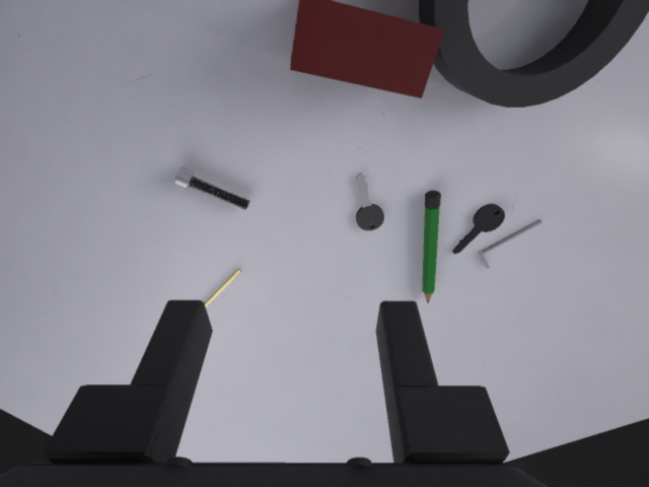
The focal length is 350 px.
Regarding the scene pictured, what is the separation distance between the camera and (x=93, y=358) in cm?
30.1

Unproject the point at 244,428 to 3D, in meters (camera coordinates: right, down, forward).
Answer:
(-0.085, 0.197, 0.375)

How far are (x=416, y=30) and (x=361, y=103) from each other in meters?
0.060

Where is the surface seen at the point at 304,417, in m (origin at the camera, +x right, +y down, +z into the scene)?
(-0.021, 0.183, 0.372)

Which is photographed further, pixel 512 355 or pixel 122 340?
pixel 512 355

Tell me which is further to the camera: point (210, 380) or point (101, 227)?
point (210, 380)

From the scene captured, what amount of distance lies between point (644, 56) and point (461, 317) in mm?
211

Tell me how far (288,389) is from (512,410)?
255mm

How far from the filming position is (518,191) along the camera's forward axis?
0.800 ft

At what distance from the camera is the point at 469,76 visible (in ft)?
0.586

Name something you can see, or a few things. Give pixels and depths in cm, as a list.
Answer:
- bolt (191, 181): 21.3 cm
- block (363, 47): 15.0 cm
- hex key (504, 240): 26.3 cm
- pencil (430, 241): 25.0 cm

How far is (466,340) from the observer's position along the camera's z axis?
32.5cm

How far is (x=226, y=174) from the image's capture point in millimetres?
222

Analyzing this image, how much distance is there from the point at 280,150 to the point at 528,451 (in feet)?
1.614

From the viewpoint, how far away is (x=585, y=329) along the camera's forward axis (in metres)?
0.328

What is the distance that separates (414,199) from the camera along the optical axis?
0.241 m

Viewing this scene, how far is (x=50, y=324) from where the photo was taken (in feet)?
0.910

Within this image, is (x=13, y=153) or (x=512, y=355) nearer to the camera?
(x=13, y=153)
